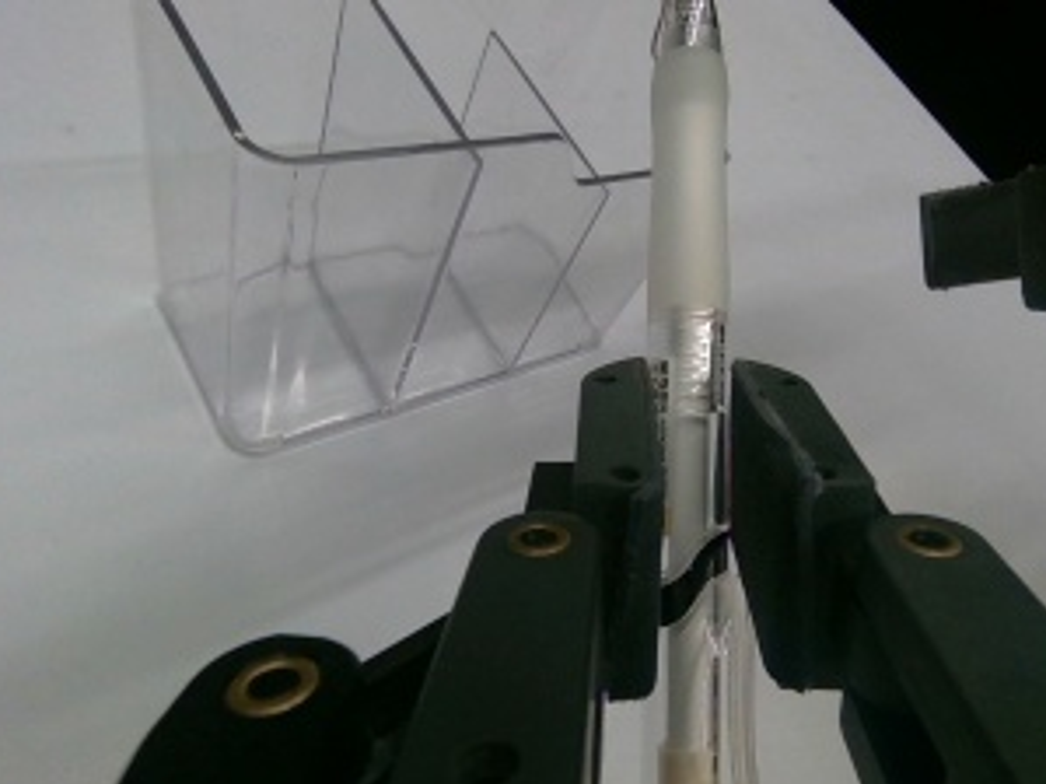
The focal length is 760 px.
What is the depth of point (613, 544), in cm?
8.0
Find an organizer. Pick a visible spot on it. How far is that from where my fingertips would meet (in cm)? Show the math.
Where the fingertips would meet: pixel (704, 434), depth ≈ 11.2 cm
Organizer: pixel (376, 218), depth ≈ 14.1 cm
Forward = object depth − fingertip depth = 14.1 − 11.2 = 2.9 cm
Right of the fingertips ≈ -5.8 cm
Down from the fingertips ≈ -4.0 cm
Straight-line distance = √(forward² + right² + down²) = √(2.9² + (-5.8)² + (-4.0)²) = 7.6 cm
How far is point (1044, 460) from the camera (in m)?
0.353
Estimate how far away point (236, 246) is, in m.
0.134
